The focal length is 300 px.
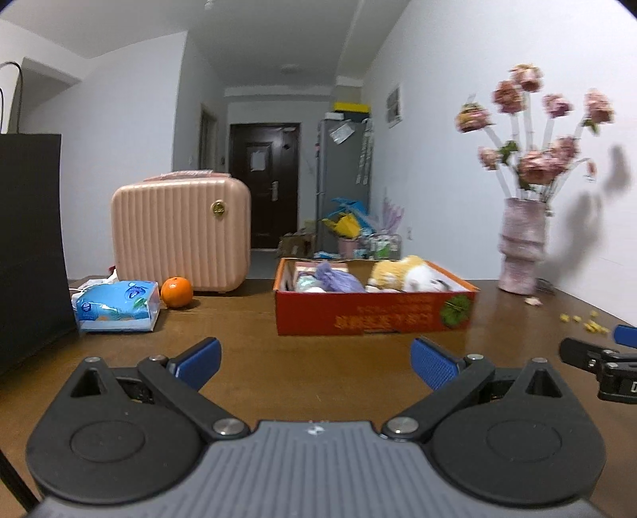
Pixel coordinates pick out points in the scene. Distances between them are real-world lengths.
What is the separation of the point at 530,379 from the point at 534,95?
3.626 ft

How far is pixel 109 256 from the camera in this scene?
259.3 centimetres

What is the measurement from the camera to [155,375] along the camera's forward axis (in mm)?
79

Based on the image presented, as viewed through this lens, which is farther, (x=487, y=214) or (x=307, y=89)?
(x=307, y=89)

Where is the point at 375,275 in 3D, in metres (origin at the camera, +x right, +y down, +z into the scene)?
(0.104, 0.015, 0.523)

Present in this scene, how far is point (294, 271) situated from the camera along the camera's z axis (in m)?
0.65

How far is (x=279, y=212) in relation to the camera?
486.6 centimetres

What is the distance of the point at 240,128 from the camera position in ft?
14.63

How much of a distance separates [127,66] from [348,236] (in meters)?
3.01

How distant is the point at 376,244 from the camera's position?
2121 millimetres

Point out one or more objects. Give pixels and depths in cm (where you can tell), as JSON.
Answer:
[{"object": "pink ribbed case", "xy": [180, 233], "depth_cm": 55.1}, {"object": "red cardboard box", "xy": [374, 316], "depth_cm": 43.7}, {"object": "black bag", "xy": [30, 247]}, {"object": "orange", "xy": [176, 292], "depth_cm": 50.4}, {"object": "yellow-and-white plush toy", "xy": [410, 272], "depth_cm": 47.8}, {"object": "blue tissue pack", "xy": [118, 304], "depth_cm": 38.9}]

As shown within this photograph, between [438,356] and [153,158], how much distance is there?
301.9 cm

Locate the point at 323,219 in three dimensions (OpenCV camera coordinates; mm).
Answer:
(71, -484, 3026)

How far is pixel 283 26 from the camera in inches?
90.20

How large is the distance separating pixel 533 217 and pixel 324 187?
265.6cm

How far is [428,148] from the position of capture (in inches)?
64.96

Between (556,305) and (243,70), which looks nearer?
(556,305)

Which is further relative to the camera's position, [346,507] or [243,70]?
[243,70]
